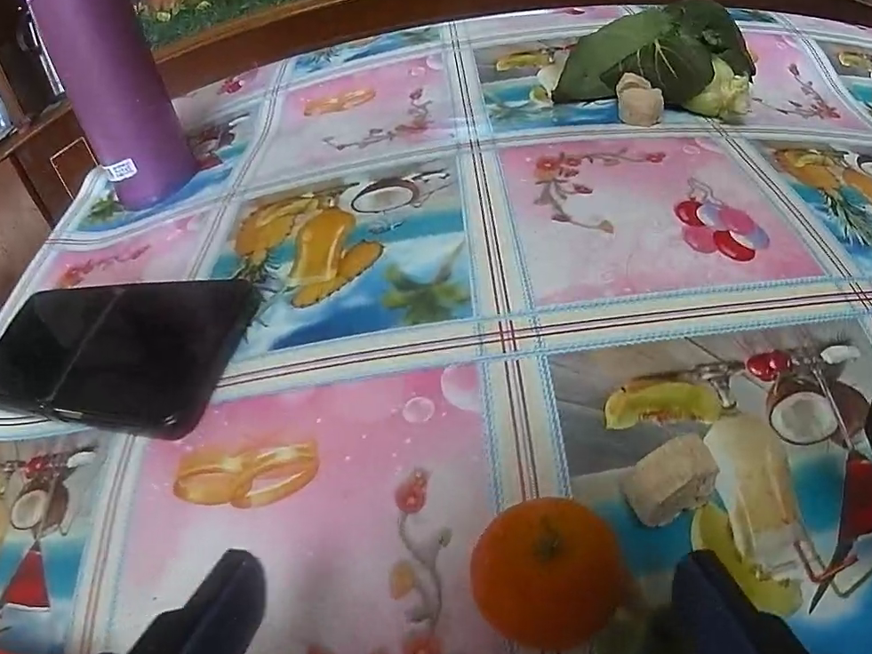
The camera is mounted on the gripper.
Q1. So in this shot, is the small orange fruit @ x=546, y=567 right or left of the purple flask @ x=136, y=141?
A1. right

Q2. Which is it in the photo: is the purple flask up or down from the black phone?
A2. up

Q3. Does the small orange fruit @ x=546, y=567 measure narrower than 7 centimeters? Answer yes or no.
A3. yes

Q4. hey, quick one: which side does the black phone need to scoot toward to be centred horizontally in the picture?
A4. right

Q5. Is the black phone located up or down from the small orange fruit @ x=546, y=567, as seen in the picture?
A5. up

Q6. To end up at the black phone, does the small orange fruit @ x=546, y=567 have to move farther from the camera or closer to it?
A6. farther

